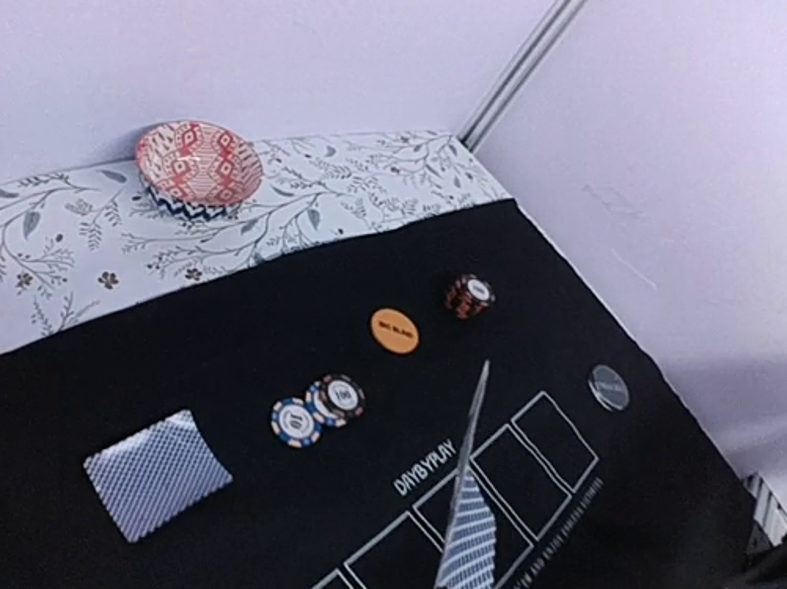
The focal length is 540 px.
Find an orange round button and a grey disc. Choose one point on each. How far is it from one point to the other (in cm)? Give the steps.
Orange round button: pixel (395, 332), depth ≈ 49.8 cm
Grey disc: pixel (608, 387), depth ≈ 62.7 cm
Offset across the image ≈ 25.8 cm
Depth offset = 62.7 − 49.8 = 12.9 cm
Straight-line distance = √(offset across the image² + depth offset²) = √(25.8² + 12.9²) = 28.8 cm
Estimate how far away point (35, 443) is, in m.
0.274
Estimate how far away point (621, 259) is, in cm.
78.9
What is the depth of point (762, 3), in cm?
52.3
